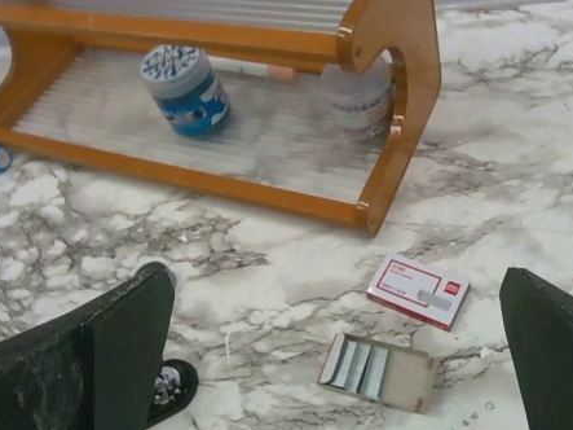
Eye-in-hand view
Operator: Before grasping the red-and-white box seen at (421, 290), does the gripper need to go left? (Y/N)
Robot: N
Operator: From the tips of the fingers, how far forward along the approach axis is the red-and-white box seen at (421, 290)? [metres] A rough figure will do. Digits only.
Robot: 0.14
